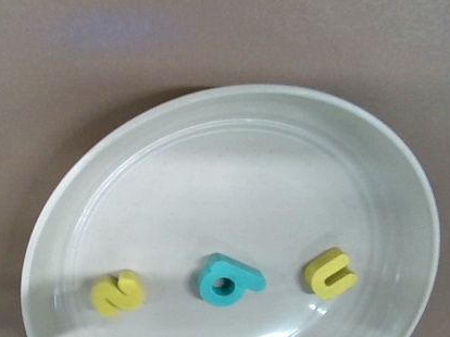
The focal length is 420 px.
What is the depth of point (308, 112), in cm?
17.6
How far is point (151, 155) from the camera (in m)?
0.180
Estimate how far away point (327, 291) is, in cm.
21.9
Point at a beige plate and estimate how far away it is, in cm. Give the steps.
Pixel: (365, 171)
Opposite edges: (23, 315), (436, 208)
Size in the image = √((436 − 23)² + (315 − 208)²) = 427 px
Physical size ≈ 19.2 cm
Depth = focal length × physical size ÷ size in the image = 420 × 19.2 ÷ 427 = 18.9 cm
